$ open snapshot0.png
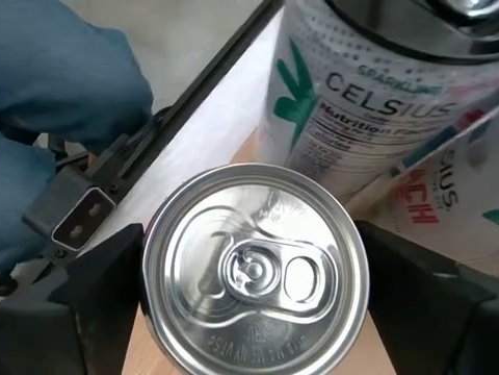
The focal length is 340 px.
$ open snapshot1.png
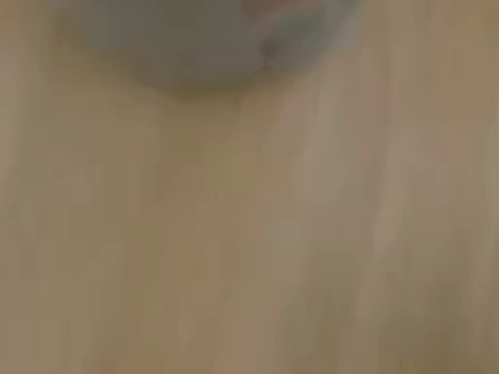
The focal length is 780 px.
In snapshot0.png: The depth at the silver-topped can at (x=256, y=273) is 8.6 centimetres.
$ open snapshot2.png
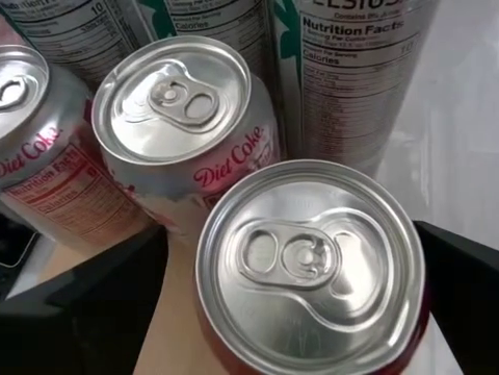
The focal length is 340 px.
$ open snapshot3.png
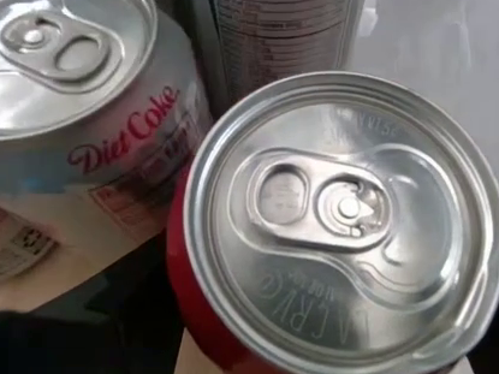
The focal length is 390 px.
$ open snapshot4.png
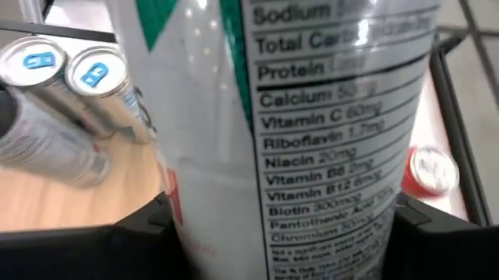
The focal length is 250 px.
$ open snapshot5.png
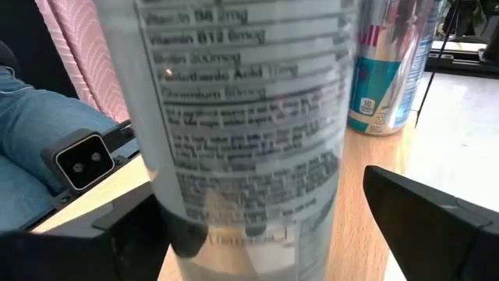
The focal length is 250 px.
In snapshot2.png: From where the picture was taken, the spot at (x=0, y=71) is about 13.0 centimetres away.
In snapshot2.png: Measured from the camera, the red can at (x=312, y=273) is 8.3 centimetres away.
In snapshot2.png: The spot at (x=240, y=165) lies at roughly 10.8 centimetres from the camera.
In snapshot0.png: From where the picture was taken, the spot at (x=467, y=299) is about 6.6 centimetres away.
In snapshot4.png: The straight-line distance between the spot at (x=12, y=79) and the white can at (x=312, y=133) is 27.2 centimetres.
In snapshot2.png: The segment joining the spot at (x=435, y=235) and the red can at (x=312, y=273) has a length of 3.8 centimetres.
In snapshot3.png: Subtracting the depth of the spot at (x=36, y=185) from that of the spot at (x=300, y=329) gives -2.2 centimetres.
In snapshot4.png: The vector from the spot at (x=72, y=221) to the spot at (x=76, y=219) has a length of 0.4 centimetres.
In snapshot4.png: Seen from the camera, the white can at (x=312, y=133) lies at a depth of 4.6 centimetres.
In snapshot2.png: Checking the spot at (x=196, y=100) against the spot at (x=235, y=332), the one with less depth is the spot at (x=235, y=332).
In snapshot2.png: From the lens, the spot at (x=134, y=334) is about 8.4 centimetres away.
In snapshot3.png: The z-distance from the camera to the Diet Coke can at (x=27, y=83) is 8.3 centimetres.
